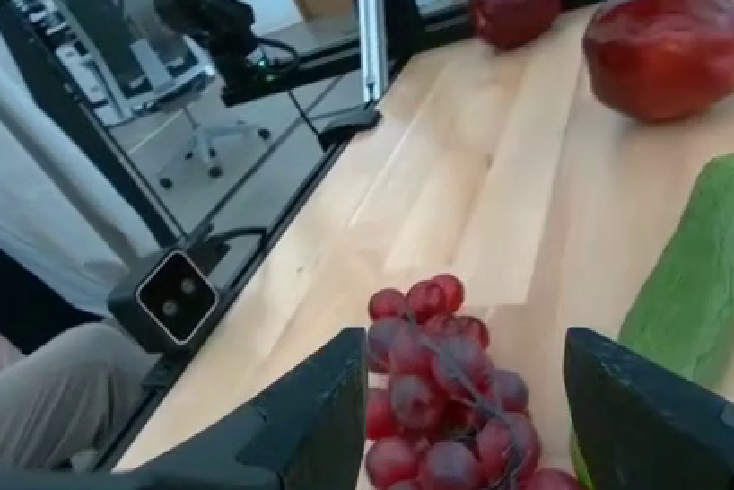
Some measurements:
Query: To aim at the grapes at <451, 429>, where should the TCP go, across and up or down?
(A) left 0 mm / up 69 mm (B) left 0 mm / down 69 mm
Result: (B)
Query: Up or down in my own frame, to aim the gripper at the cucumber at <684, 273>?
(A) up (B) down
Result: (B)
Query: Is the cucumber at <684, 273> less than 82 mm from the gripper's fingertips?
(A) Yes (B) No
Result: (B)
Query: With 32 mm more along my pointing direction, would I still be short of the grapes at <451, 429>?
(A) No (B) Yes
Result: (B)
